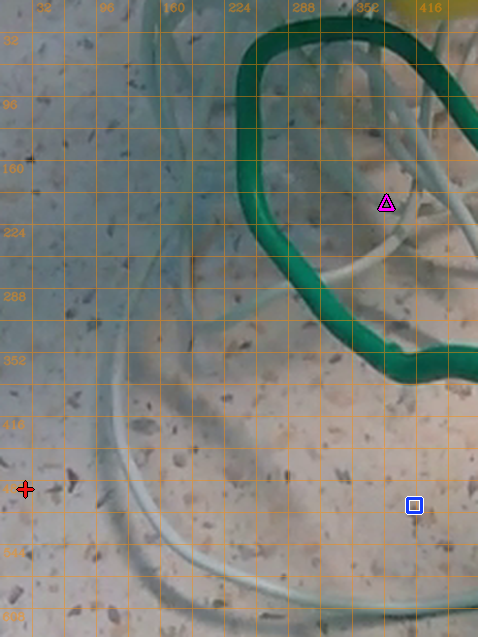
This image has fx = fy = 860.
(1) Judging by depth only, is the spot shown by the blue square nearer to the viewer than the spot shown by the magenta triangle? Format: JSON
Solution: {"result": true}
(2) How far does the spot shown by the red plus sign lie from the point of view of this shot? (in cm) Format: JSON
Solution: {"result_cm": 12.4}
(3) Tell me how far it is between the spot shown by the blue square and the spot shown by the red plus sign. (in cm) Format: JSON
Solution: {"result_cm": 5.6}
